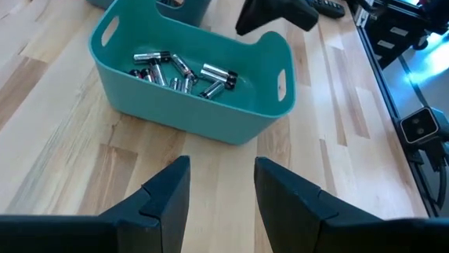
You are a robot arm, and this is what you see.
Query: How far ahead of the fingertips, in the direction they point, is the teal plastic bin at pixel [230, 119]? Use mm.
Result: 135 mm
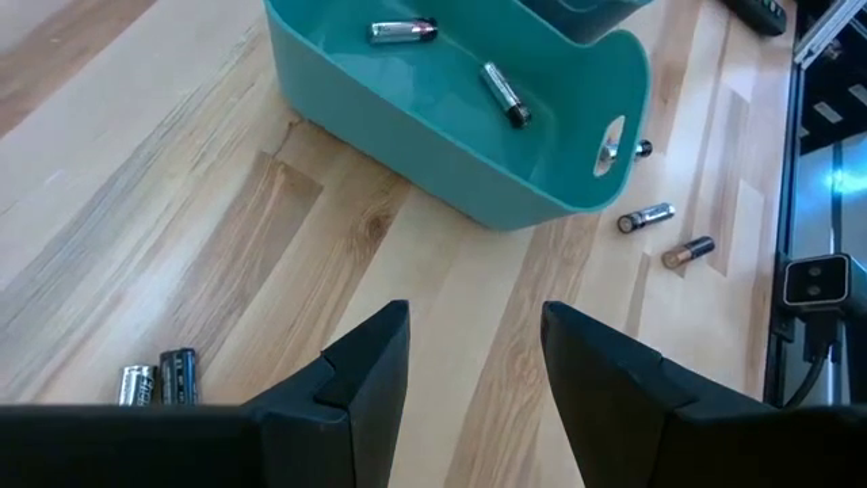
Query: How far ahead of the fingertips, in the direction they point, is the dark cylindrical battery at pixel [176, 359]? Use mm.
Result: 76 mm
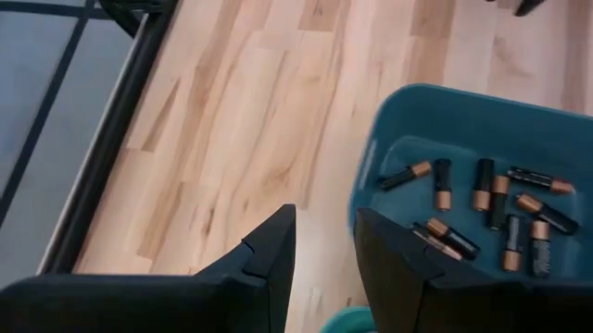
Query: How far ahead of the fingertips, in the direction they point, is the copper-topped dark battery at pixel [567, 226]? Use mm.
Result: 127 mm
